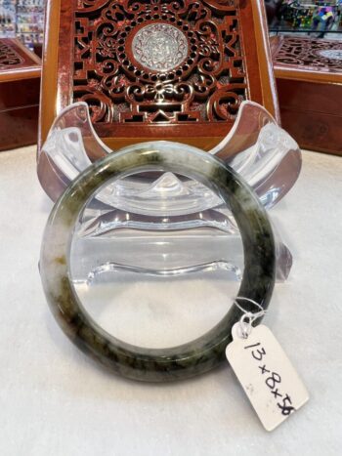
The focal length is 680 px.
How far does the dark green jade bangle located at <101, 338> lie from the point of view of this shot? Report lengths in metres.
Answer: About 0.20 metres.
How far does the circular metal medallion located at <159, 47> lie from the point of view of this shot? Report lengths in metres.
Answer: About 0.30 metres.
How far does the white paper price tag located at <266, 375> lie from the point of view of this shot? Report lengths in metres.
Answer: About 0.20 metres.
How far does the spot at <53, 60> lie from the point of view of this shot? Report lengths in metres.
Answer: About 0.29 metres.
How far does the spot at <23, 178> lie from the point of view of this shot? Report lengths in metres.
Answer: About 0.33 metres.
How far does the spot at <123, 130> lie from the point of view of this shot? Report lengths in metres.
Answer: About 0.28 metres.
